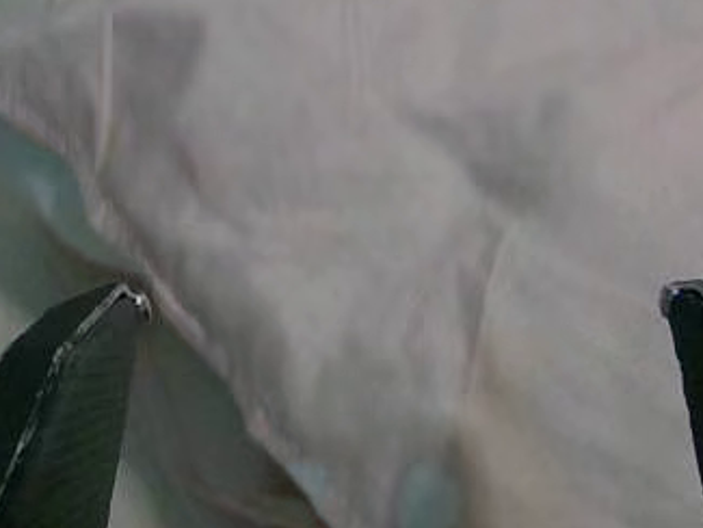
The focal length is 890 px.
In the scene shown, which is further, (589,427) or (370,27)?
(370,27)

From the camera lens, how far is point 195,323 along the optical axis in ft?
0.634

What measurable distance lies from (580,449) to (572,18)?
0.329 ft

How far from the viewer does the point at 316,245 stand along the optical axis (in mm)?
191

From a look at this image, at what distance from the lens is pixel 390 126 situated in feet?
0.655

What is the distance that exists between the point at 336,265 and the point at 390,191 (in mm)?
20

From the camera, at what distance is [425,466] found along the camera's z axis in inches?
6.62

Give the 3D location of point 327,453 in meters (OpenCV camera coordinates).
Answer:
(-0.005, 0.036, 0.174)

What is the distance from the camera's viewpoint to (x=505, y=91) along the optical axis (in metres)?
0.197

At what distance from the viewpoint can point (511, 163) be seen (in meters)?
0.188

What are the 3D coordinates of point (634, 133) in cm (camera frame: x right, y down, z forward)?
(5.9, -2.7, 18.4)

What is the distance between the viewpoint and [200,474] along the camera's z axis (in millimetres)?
270

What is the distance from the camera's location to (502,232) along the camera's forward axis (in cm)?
18.2

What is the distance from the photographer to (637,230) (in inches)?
6.82

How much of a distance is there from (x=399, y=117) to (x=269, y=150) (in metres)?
0.031

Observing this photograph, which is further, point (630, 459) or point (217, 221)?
point (217, 221)

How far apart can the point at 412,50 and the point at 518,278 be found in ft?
0.212

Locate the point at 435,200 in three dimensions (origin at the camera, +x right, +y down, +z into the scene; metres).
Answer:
(0.018, -0.014, 0.189)

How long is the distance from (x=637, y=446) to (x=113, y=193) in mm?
132

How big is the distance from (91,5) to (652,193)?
15.6cm
